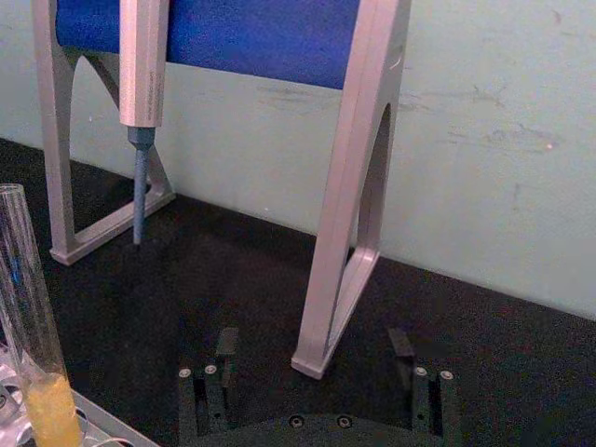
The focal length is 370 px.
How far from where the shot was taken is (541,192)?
0.32m

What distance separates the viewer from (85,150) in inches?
22.05

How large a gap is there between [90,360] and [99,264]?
0.12 meters

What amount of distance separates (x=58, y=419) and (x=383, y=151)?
0.27 meters

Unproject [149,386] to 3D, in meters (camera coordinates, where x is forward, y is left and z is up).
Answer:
(0.272, 0.109, -0.122)

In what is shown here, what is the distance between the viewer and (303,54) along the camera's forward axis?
22.2 cm

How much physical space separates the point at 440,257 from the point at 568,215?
0.12 metres

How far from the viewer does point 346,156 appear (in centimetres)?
22.1

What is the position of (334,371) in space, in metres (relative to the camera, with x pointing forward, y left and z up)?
(0.291, -0.031, -0.117)

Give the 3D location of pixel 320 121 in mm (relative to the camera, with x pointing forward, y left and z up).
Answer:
(376, -26, 105)

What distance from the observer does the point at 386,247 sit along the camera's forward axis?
409 mm

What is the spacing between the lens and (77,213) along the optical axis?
1.513 ft

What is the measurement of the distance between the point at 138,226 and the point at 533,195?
34.1 cm

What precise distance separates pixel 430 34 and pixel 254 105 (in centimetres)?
18.8

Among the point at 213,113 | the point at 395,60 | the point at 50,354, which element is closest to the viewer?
the point at 50,354

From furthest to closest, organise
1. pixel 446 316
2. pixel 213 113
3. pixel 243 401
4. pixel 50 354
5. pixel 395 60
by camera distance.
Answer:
pixel 213 113 → pixel 446 316 → pixel 243 401 → pixel 395 60 → pixel 50 354

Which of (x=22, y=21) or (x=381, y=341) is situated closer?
(x=381, y=341)

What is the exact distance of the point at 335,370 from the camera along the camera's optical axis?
0.954ft

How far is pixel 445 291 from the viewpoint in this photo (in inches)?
14.55

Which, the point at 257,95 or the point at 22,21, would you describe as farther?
the point at 22,21

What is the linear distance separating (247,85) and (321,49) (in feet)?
0.63

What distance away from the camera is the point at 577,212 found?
314mm

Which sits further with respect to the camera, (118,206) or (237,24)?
(118,206)
